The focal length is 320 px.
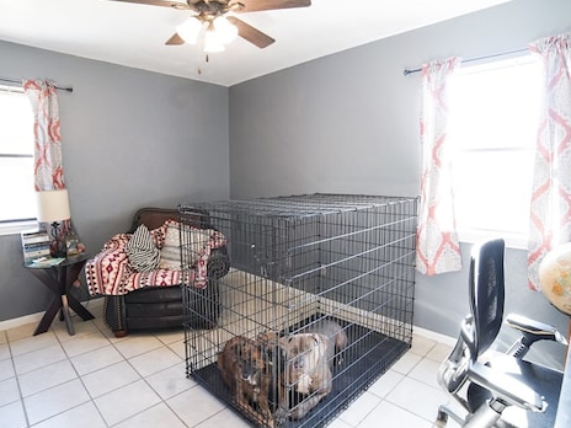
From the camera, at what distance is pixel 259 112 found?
12.7 feet

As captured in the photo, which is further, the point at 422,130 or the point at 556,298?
the point at 422,130

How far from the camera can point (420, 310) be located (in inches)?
108

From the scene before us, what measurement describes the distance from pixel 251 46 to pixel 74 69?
173 centimetres

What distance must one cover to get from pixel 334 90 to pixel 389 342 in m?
2.31

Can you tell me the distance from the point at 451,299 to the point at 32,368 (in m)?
3.12

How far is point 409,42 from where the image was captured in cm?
254

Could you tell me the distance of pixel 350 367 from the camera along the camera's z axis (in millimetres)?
2120

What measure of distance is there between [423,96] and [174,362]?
2.73 metres

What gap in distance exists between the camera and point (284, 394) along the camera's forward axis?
1705 mm

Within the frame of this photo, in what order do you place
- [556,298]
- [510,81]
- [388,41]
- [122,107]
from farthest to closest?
[122,107] > [388,41] > [510,81] > [556,298]

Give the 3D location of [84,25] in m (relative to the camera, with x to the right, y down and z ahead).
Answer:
(-1.56, -1.47, 2.45)

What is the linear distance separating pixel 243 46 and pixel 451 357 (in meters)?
2.87

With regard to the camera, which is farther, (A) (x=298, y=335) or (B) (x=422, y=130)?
(B) (x=422, y=130)

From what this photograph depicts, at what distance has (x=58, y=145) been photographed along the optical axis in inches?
116

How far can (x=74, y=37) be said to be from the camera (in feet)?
8.77

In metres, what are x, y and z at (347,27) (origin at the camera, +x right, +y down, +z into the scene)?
(0.50, -1.50, 2.53)

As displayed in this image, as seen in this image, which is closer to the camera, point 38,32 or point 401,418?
point 401,418

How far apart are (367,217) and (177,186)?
90.4 inches

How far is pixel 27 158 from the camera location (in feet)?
9.67

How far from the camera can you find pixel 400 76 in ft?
8.59

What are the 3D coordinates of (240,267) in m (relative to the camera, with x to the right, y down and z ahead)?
(-0.40, 0.48, 2.93)

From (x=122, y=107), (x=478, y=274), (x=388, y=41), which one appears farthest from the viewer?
(x=122, y=107)
